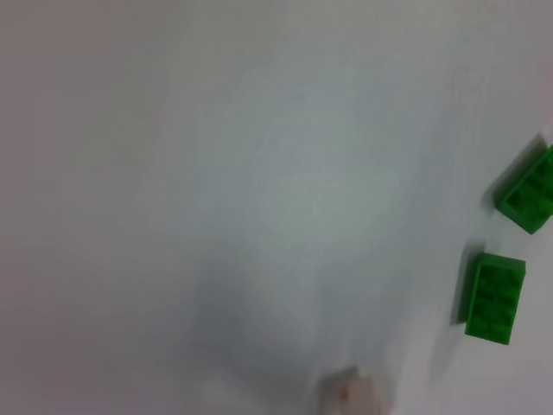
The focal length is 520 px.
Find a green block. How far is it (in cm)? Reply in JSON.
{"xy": [499, 274], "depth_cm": 19.1}
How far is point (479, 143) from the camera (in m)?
0.176
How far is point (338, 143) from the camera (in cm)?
14.7
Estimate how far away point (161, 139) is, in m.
0.122
